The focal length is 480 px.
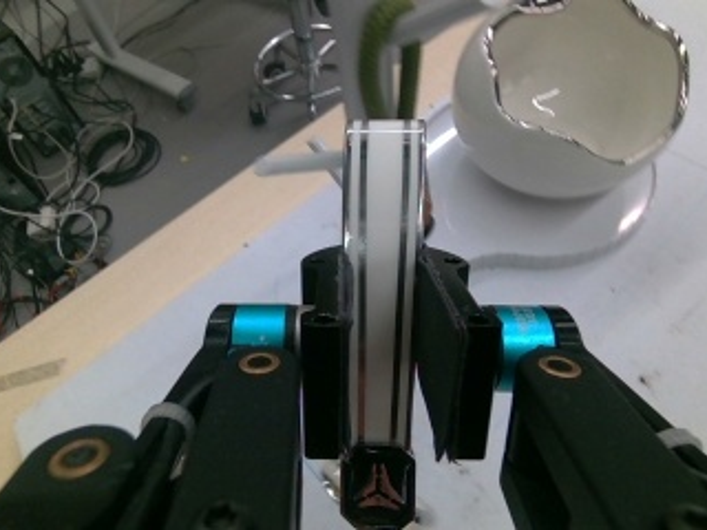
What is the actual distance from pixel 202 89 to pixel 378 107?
1541 mm

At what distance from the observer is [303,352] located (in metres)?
0.079

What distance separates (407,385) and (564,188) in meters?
0.238

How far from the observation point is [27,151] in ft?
4.476

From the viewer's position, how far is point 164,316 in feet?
1.088

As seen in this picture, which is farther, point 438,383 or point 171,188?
point 171,188

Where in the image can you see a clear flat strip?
[383,274]

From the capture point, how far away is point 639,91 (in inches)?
12.41

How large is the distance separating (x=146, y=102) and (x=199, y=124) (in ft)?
0.816

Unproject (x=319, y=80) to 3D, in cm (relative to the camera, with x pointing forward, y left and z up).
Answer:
(136.8, 10.0, 52.8)

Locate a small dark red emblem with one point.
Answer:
(376, 491)

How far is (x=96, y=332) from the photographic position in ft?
1.156

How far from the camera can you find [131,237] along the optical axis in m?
1.233

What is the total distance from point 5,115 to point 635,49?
60.80 inches

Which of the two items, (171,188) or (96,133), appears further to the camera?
(96,133)

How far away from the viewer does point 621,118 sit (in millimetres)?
328

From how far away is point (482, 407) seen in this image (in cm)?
8.0

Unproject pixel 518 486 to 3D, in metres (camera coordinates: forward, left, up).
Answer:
(0.074, -0.025, -0.034)

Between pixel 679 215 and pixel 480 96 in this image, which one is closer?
pixel 480 96
